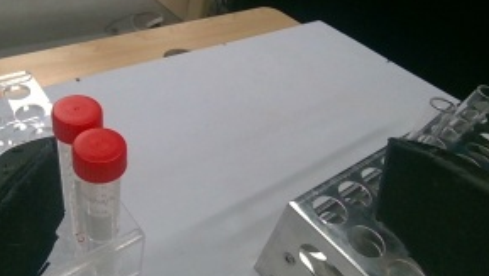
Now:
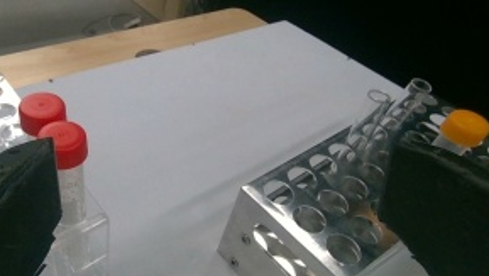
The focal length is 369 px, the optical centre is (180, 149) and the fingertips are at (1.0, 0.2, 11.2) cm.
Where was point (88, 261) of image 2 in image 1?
out of view
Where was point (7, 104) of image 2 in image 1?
[35, 104]
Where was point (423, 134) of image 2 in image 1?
[485, 146]
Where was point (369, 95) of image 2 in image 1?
[432, 103]
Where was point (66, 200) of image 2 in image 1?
[101, 215]
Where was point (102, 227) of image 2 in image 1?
[137, 244]
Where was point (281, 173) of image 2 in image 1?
[331, 187]
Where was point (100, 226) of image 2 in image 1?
[135, 242]
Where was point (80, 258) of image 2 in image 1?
out of view
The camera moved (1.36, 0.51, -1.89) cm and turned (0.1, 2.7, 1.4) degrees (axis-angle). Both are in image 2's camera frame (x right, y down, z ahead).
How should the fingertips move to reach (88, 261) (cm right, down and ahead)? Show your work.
Match in image 1: out of view, so can't triangulate
Depth by eye ≈ 21.1 cm
Right of the camera = (x − centre x) × depth ÷ focal length = (88 − 180) × 21.1 ÷ 369 = -5.3 cm
Down from the camera = (y − centre y) × depth ÷ focal length = (261 − 149) × 21.1 ÷ 369 = 6.4 cm
From the fingertips = (right, down, depth) − fingertips = (-5.3, 6.4, 21.1) − (1.0, 0.2, 11.2) = (-6.3, 6.2, 9.9) cm
Between the fingers? no
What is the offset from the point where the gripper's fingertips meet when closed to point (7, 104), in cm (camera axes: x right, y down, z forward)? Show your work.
Match in image 1: (35, 104)
Lens distortion: small
Corrected for the turn = (35, 104) rotated by (-0.1, -2.7, -1.4) degrees = (13, 108)
Parallax in x = 13 − 7 = 6 px, too small to triangulate
Depth by eye ≈ 25.0 cm
Right of the camera = (x − centre x) × depth ÷ focal length = (7 − 180) × 25.0 ÷ 369 = -11.7 cm
Down from the camera = (y − centre y) × depth ÷ focal length = (104 − 149) × 25.0 ÷ 369 = -3.0 cm
From the fingertips = (right, down, depth) − fingertips = (-11.7, -3.0, 25.0) − (1.0, 0.2, 11.2) = (-12.7, -3.2, 13.8) cm
Between the fingers? no
